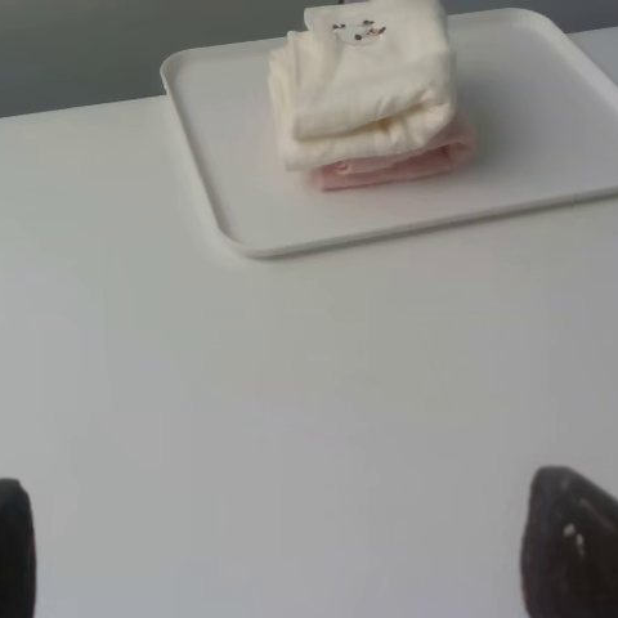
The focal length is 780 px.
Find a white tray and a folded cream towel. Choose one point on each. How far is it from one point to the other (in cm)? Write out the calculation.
White tray: pixel (551, 129), depth ≈ 66.2 cm
Folded cream towel: pixel (365, 77), depth ≈ 55.1 cm
Offset in the image plane ≈ 17.4 cm
Depth offset = 66.2 - 55.1 = 11.1 cm
Total distance = sqrt(offset in the image plane^2 + depth offset^2) = sqrt(17.4^2 + 11.1^2) = 20.6 cm
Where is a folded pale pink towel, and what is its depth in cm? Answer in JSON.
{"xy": [397, 166], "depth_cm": 60.3}
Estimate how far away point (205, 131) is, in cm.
64.7
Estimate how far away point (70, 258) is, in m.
0.547
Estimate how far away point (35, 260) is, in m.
0.544
